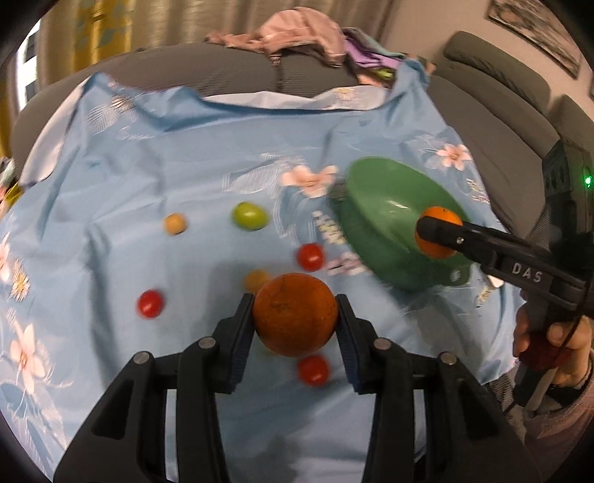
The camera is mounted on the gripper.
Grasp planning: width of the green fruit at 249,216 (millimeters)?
45 millimeters

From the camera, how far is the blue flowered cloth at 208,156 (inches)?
13.7 inches

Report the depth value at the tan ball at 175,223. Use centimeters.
23.5 centimeters

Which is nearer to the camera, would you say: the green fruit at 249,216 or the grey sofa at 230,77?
The green fruit

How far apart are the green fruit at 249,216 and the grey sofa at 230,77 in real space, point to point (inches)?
16.1 inches

